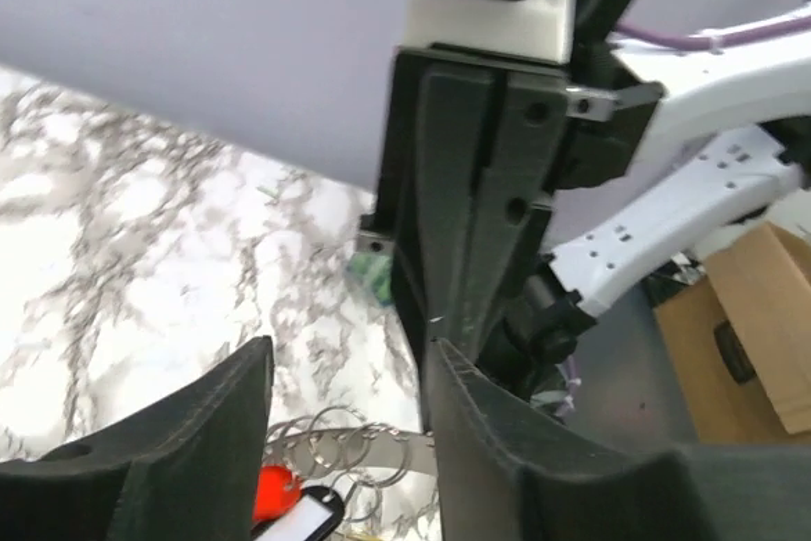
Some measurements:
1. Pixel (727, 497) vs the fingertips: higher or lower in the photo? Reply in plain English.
In the photo, pixel (727, 497) appears lower than the fingertips.
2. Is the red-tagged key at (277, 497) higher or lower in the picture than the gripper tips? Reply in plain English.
In the picture, the red-tagged key at (277, 497) appears lower than the gripper tips.
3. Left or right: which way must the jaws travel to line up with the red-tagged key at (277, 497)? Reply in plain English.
From the hand's current position, the red-tagged key at (277, 497) is to the left.
